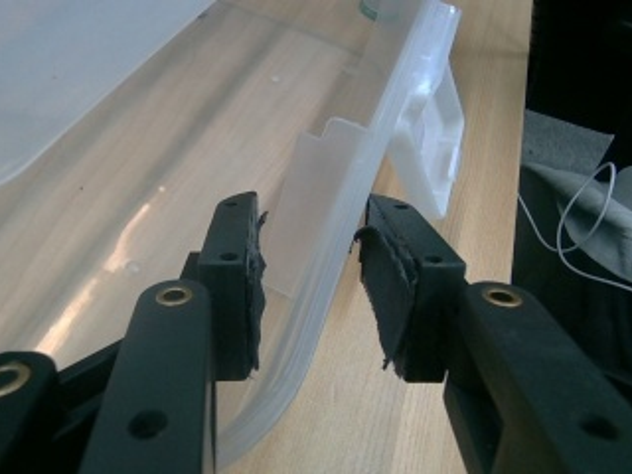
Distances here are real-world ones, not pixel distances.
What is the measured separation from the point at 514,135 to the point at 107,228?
0.270 meters

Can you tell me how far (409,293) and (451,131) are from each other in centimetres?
13.3

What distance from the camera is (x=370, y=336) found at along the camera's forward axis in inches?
7.63

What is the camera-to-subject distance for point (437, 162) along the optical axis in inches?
6.96

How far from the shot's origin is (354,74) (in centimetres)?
30.7

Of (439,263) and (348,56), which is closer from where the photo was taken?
(439,263)

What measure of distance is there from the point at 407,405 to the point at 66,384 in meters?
0.147

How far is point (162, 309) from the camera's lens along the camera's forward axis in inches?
2.77

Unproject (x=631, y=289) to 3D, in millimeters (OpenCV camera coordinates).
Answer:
(181, 30, 261)

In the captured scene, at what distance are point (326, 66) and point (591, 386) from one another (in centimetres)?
28.6

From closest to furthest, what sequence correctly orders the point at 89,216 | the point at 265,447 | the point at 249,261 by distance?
the point at 249,261 → the point at 265,447 → the point at 89,216

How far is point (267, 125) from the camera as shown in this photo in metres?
0.255

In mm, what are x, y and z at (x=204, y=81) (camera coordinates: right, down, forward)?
(-71, -98, 265)

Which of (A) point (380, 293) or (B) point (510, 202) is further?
(B) point (510, 202)

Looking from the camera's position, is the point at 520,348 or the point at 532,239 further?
the point at 532,239

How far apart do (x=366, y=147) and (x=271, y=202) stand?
0.121 meters

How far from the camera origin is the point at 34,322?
160mm

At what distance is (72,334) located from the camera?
0.161 m

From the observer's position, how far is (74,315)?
0.165 metres

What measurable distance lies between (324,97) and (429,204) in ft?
0.479

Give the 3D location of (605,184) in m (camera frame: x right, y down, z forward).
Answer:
(0.215, -0.039, 0.336)

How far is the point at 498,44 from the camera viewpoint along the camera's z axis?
1.255ft

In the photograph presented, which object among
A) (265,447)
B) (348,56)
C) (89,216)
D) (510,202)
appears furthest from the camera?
(348,56)
